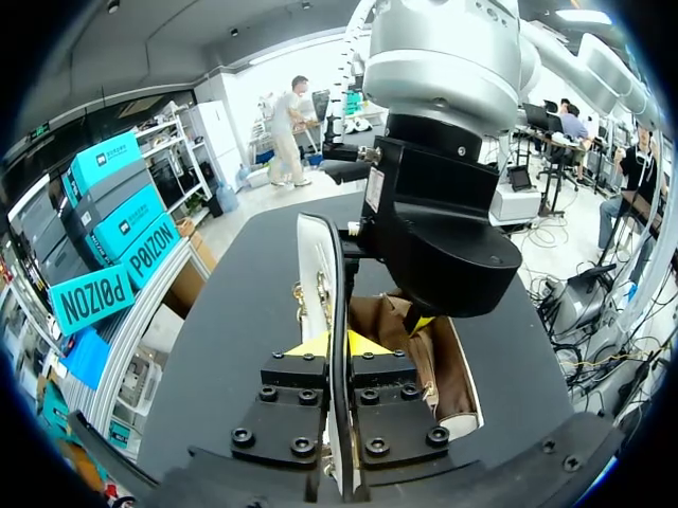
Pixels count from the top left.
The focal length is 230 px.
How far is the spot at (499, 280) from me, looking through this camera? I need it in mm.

82 millimetres from the camera.

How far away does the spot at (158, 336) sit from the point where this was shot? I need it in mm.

842 millimetres.

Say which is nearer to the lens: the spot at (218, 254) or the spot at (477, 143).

The nearer one is the spot at (477, 143).

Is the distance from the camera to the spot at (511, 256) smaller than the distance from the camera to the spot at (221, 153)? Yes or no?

yes

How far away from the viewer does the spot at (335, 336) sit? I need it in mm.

Roughly 97 millimetres.

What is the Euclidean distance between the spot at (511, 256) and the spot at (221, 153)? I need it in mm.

I'd say 4341 millimetres.

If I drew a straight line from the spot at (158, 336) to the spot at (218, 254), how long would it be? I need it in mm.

The distance is about 1558 millimetres.

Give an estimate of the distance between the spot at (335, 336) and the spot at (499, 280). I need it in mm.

About 80 millimetres, straight-line.

